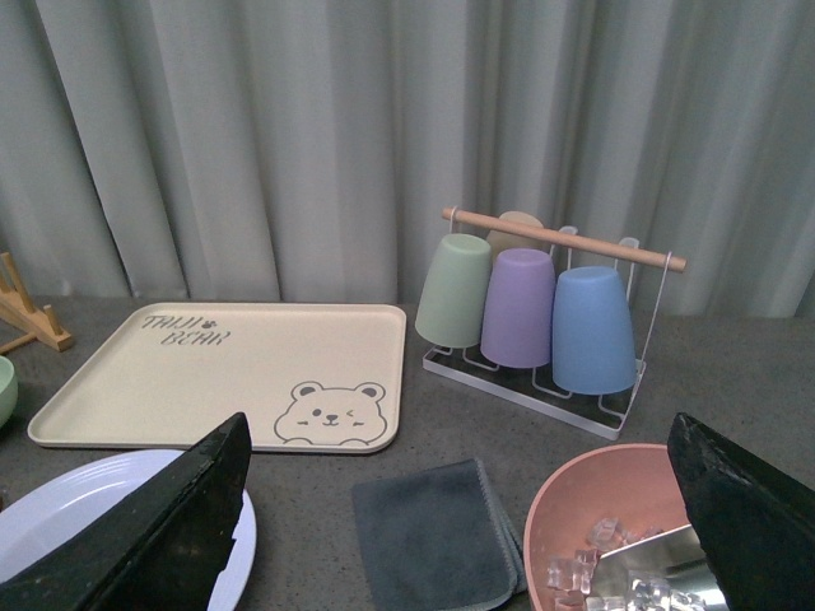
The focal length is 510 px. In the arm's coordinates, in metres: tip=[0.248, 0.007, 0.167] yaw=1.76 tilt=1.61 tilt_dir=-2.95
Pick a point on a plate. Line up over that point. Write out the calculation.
Plate: at (38, 522)
Where the gripper would land: below the image
Error right in the image: about -0.311 m
Error up in the image: about 0.194 m
Image right, in the arm's axes = (cos(yaw), sin(yaw)) = (cos(1.76), sin(1.76)) = (-0.188, 0.982)
Image up, in the arm's axes = (-sin(yaw), cos(yaw)) = (-0.982, -0.188)
Move = error right * image right + error up * image up = -0.311 * (-0.188, 0.982) + 0.194 * (-0.982, -0.188) = (-0.132, -0.342) m
New position = tip + move = (0.248, 0.007) + (-0.132, -0.342) = (0.116, -0.335) m
Length of the move = sqrt((-0.132)^2 + (-0.342)^2) = 0.367 m
Already lined up (within 0.02 m)? 0.367 >= 0.02, so no
